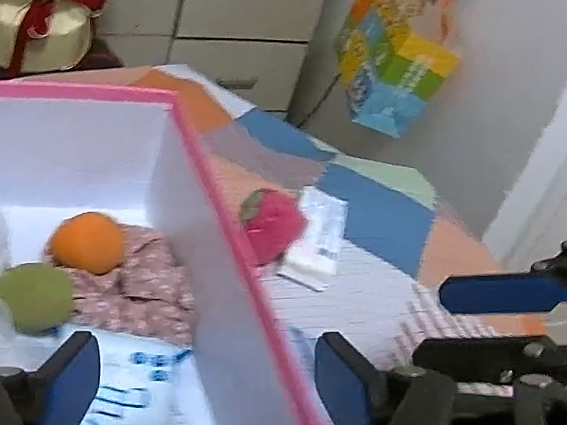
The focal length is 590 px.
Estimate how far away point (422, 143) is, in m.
1.00
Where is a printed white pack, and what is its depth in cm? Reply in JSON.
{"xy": [133, 406], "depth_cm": 30.2}
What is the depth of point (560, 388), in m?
0.08
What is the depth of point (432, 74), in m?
0.87
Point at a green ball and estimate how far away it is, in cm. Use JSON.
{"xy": [37, 294], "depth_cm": 32.6}
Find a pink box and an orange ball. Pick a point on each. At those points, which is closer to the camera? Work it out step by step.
Pink box: at (250, 289), depth ≈ 28.4 cm
Orange ball: at (86, 244), depth ≈ 35.6 cm
Comparison: 28.4 < 35.6
Closer: pink box
